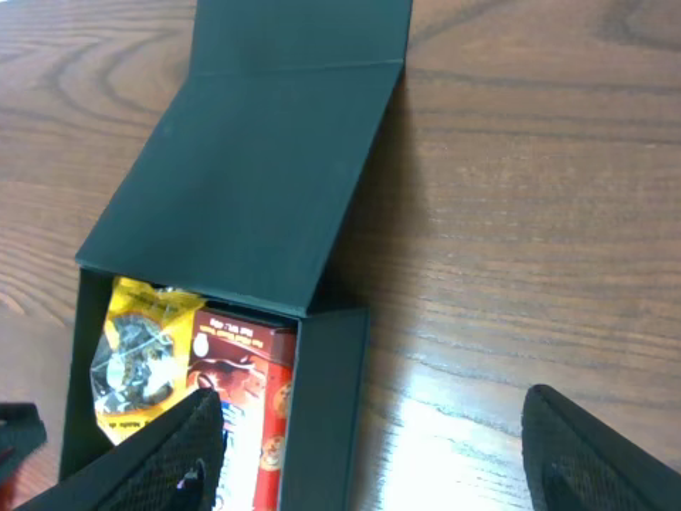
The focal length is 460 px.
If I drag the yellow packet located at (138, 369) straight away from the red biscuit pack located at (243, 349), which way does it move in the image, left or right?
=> left
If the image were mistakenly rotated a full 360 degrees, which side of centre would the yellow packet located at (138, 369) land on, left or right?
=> left
